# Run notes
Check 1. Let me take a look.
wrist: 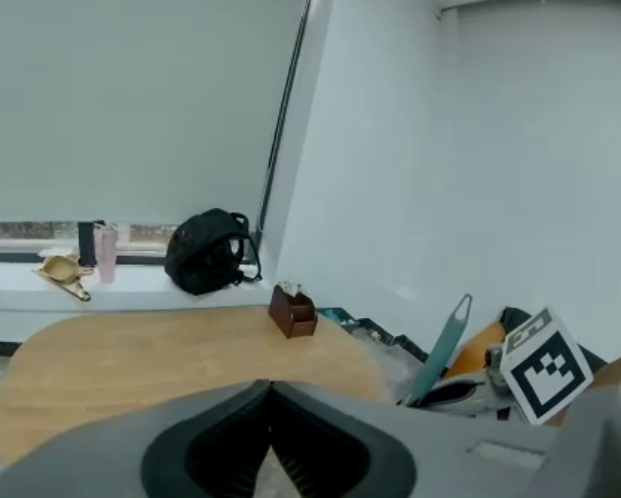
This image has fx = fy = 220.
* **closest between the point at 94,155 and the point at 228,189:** point at 94,155
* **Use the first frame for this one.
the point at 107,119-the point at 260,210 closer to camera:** point at 107,119
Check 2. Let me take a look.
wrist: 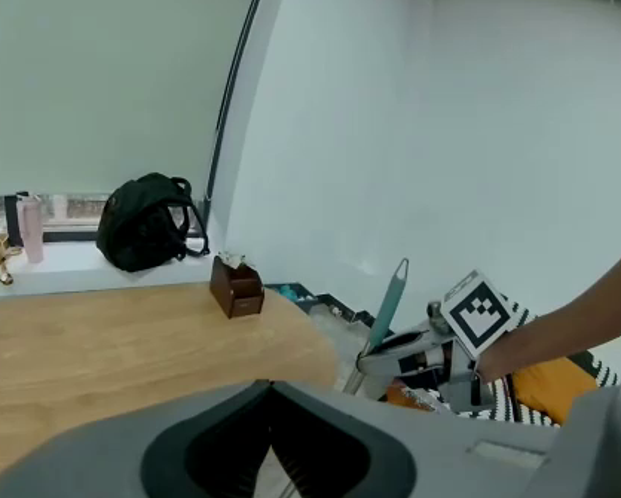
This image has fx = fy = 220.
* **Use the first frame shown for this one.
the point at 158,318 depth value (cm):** 54.7
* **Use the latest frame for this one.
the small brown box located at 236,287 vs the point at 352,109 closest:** small brown box located at 236,287
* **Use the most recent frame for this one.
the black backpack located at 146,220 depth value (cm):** 65.1
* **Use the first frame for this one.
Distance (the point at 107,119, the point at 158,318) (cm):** 87.7
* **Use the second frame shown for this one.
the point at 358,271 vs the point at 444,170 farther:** point at 358,271
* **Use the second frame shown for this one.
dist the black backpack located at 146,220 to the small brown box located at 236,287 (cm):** 43.6
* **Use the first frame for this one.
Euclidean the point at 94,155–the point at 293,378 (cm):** 115.1
